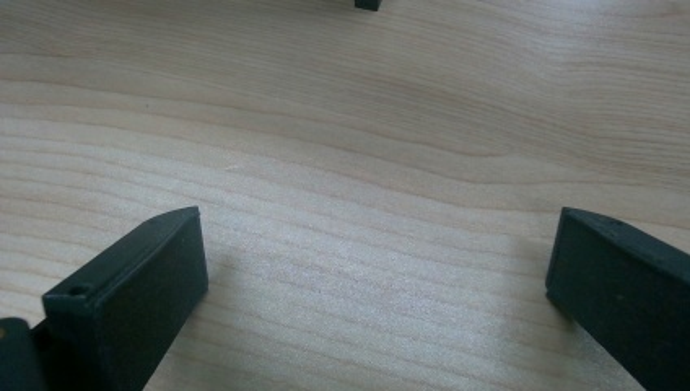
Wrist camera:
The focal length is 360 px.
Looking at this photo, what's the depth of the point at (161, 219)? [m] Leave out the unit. 0.072
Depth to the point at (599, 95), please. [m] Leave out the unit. 0.121
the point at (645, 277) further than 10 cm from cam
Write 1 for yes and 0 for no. 0
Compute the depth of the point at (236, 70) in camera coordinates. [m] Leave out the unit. 0.128
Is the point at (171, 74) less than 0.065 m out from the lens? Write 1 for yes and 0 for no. 0
